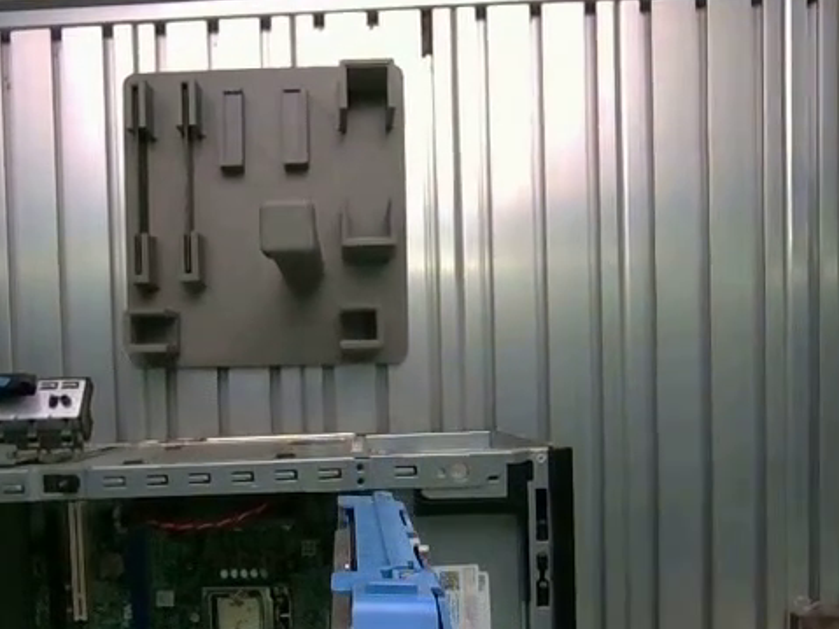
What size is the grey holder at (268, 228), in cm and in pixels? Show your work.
Actual size: about 21.6 cm
Edges: (260, 71), (267, 365)
Apparent size = sqrt((267 - 260)^2 + (365 - 71)^2) = 294 px
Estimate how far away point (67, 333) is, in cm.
52.6
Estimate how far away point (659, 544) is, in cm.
51.2
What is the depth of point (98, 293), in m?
0.52
